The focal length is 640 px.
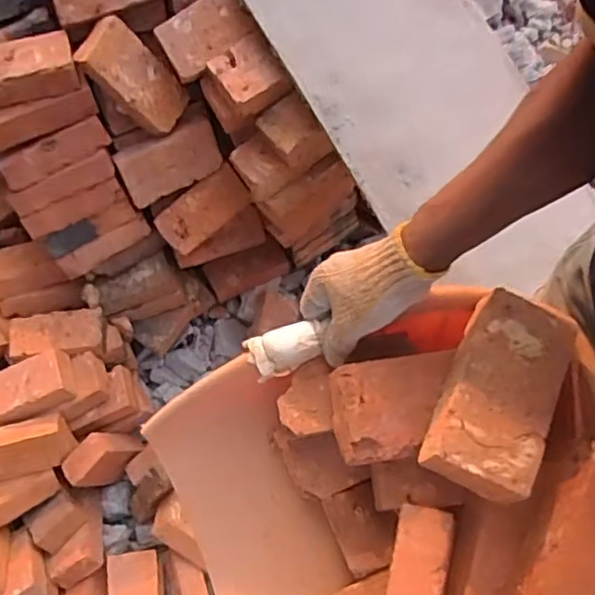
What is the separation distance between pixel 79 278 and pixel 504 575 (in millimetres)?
835

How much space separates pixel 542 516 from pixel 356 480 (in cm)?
17.1

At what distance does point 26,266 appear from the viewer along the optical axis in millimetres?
1081

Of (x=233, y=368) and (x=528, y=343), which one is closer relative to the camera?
(x=528, y=343)

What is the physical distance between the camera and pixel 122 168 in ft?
3.19

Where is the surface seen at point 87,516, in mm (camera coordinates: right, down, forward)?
(-336, 350, 998)

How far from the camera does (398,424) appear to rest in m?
0.52

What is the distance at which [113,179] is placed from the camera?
98.0 cm

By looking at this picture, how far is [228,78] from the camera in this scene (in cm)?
88.9

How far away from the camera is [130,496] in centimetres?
110.1

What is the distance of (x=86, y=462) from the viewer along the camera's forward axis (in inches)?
38.78

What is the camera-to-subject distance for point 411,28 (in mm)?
957

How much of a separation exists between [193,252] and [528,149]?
2.376ft

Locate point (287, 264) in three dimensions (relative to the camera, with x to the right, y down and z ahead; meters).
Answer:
(-0.021, -0.065, 1.292)

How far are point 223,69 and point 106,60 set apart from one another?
0.16 metres

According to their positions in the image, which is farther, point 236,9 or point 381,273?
point 236,9

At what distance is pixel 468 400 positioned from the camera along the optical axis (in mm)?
490

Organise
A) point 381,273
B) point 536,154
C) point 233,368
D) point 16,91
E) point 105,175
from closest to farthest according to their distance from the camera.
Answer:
point 536,154
point 381,273
point 233,368
point 16,91
point 105,175

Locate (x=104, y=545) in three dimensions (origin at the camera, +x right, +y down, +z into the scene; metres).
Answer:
(-0.323, 0.414, 1.041)

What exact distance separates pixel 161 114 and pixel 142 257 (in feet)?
0.82

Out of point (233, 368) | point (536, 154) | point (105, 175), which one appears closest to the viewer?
point (536, 154)

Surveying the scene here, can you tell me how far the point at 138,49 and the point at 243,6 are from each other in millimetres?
156

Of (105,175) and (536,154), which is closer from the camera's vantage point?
(536,154)
